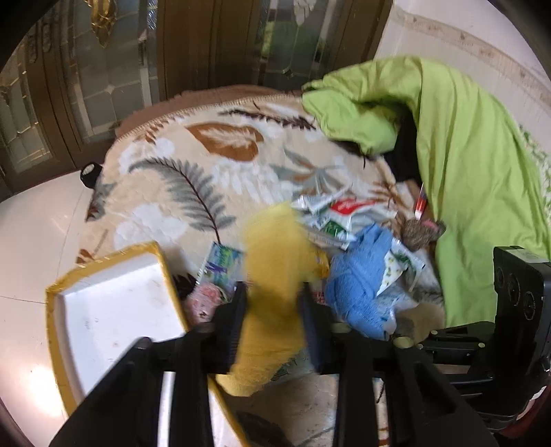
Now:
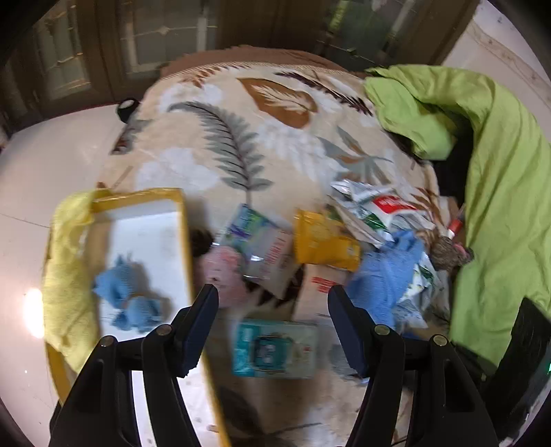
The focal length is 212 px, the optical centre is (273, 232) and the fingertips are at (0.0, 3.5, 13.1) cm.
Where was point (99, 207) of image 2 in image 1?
[87, 271]
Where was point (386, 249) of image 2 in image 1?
[352, 248]
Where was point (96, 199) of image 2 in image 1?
[83, 265]
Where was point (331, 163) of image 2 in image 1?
[284, 185]
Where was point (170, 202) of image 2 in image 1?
[150, 255]
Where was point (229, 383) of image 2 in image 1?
[245, 407]
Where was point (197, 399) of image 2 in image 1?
[219, 428]
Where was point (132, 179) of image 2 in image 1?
[111, 241]
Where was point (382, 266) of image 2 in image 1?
[351, 264]
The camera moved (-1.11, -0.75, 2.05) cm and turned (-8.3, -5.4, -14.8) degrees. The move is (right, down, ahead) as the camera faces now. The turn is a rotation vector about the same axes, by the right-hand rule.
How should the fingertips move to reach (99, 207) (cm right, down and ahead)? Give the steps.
Same point in image 1: (87, 271)
Lens distortion: too large to triangulate
Depth by eye ≈ 15.9 cm
Right of the camera ≈ -17.4 cm
Down from the camera ≈ -2.6 cm
From the fingertips = (right, down, depth) − fingertips = (-17.4, -2.6, 15.9) − (0.0, 3.5, 13.1) = (-17.4, -6.1, 2.8) cm
If I closed now, would that point be between the fingertips? no
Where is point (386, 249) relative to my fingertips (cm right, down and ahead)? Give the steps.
Same point in image 1: (352, 248)
Lens distortion: too large to triangulate
Depth by eye ≈ 20.6 cm
Right of the camera ≈ 12.2 cm
Down from the camera ≈ 1.8 cm
From the fingertips = (right, down, depth) − fingertips = (12.2, 1.8, 20.6) − (0.0, 3.5, 13.1) = (12.2, -1.7, 7.5) cm
If I closed now, would that point be between the fingertips? no
